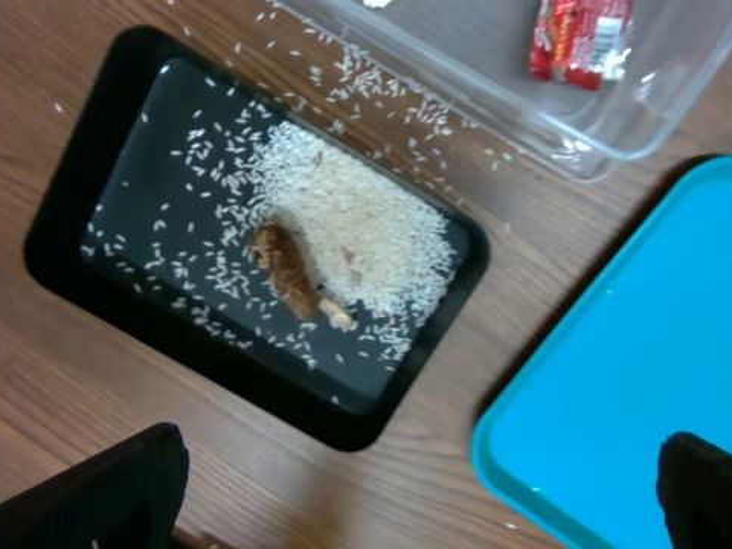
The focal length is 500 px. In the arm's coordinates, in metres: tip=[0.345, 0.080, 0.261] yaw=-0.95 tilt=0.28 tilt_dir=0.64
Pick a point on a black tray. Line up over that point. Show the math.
Black tray: pixel (121, 176)
Going straight down, the gripper lands at: (428, 260)
Offset right in the image ≈ -0.218 m
Offset up in the image ≈ 0.058 m
Image right, in the arm's axes = (cos(yaw), sin(yaw)) = (cos(-0.95), sin(-0.95)) = (0.582, -0.813)
Image up, in the arm's axes = (-sin(yaw), cos(yaw)) = (0.813, 0.582)
Move = offset right · image right + offset up · image up = -0.218 · (0.582, -0.813) + 0.058 · (0.813, 0.582) = (-0.080, 0.211) m
New position = tip + move = (0.345, 0.080) + (-0.080, 0.211) = (0.265, 0.291) m
Distance to move = √((-0.080)² + 0.211²) = 0.226 m
Lined up to begin with (within 0.02 m)? 0.226 ≥ 0.02, so no
